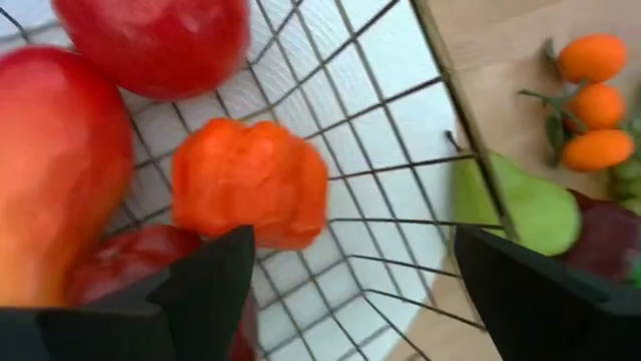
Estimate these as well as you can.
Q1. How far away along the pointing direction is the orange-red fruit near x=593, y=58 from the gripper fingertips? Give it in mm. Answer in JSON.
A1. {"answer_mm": 177}

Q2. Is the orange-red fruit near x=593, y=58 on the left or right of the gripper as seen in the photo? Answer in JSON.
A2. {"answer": "right"}

